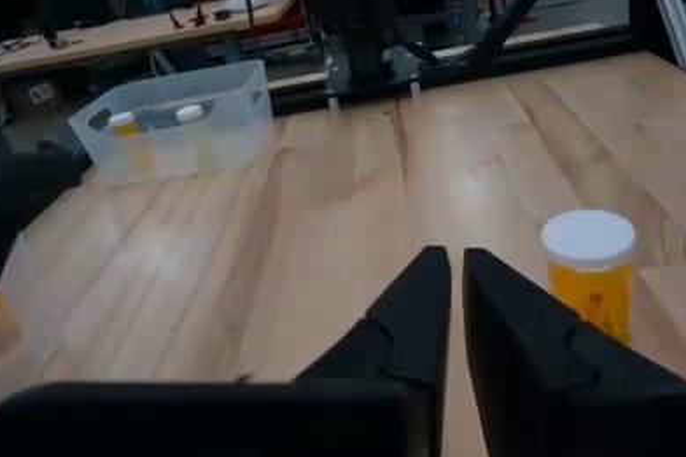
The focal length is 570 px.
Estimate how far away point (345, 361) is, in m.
0.063
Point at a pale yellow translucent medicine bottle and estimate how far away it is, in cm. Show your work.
Pixel: (588, 237)
Edge pixels: (550, 276), (632, 276)
Apparent size = 632 - 550 = 82 px
Actual size: about 4.0 cm
Depth = focal length * actual size / apparent size = 570 * 4.0 / 82 = 27.8 cm
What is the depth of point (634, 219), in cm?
40.3
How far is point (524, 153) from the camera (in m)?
0.529
